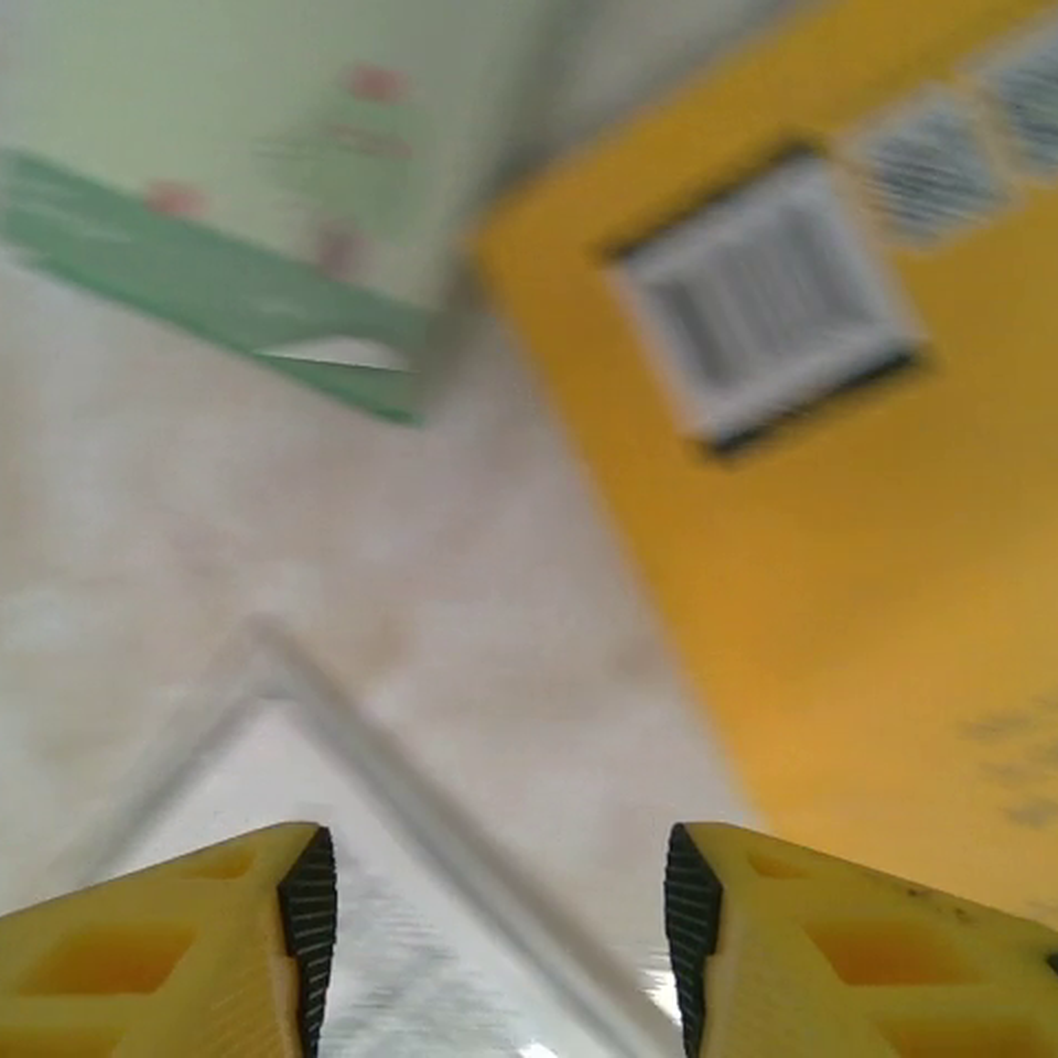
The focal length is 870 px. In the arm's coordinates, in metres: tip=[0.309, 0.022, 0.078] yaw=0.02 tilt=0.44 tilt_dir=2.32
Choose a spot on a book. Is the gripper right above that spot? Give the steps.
Book: pixel (254, 170)
Spot straight below the gripper: (612, 684)
Error right in the picture ≈ -0.060 m
Error up in the picture ≈ 0.091 m
Picture right, in the arm's axes = (cos(yaw), sin(yaw)) = (cos(0.02), sin(0.02)) = (1.000, 0.020)
Picture up, in the arm's axes = (-sin(yaw), cos(yaw)) = (-0.020, 1.000)
Move = error right × picture right + error up × picture up = -0.060 × (1.000, 0.020) + 0.091 × (-0.020, 1.000) = (-0.062, 0.090) m
New position = tip + move = (0.309, 0.022) + (-0.062, 0.090) = (0.247, 0.112) m
Distance to move = √((-0.062)² + 0.090²) = 0.109 m
Lined up (within 0.02 m)? 0.109 ≥ 0.02, so no
